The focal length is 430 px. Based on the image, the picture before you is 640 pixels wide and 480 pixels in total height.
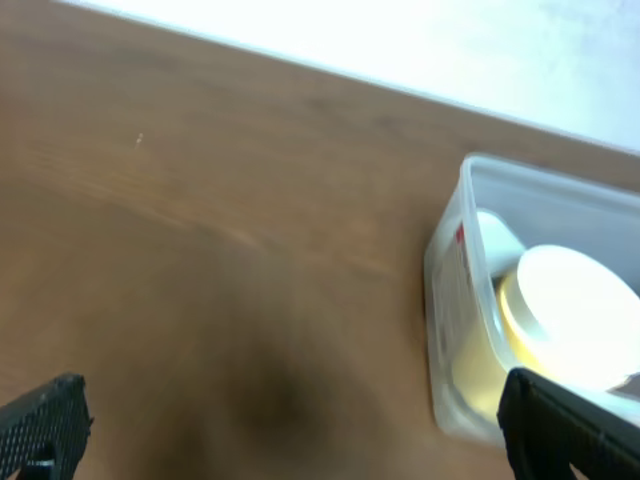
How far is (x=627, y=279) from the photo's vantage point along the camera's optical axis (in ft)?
1.276

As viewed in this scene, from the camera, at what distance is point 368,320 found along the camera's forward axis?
1.070 feet

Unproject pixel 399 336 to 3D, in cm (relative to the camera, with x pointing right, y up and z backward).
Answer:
(5.7, -7.1, -32.3)

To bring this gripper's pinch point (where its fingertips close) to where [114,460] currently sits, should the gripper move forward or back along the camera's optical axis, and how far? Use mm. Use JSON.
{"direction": "forward", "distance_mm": 124}

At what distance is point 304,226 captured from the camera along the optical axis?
1.237ft

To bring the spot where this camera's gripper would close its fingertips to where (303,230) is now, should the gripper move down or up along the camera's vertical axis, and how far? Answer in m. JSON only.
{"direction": "up", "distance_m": 0.042}

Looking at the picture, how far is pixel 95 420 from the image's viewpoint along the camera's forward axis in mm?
229

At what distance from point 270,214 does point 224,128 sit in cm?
12.9

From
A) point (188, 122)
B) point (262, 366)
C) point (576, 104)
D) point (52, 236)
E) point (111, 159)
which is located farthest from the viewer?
point (576, 104)

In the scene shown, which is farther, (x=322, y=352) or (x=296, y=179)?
(x=296, y=179)

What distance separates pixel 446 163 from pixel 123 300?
1.223 feet

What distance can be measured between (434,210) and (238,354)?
0.250 metres

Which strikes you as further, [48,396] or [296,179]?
[296,179]

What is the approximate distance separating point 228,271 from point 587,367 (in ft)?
0.745

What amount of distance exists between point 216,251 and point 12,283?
0.140 metres

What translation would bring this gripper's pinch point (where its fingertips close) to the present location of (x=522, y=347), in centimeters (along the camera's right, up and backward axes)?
(11.2, -2.1, -13.5)

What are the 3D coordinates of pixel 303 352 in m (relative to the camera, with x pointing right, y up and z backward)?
(-0.012, -0.076, -0.293)

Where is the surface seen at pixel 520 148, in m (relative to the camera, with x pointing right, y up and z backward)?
(0.250, 0.115, -0.562)

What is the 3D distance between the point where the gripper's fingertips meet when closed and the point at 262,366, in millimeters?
192

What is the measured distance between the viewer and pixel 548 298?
235 millimetres

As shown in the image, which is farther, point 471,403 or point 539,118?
point 539,118

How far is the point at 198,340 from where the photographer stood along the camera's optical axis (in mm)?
279

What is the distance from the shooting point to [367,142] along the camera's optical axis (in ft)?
1.612

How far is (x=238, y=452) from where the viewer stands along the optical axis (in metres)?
0.239

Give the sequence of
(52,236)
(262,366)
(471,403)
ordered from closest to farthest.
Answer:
(471,403) → (262,366) → (52,236)

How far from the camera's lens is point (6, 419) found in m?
0.067

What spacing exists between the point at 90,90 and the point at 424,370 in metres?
0.422
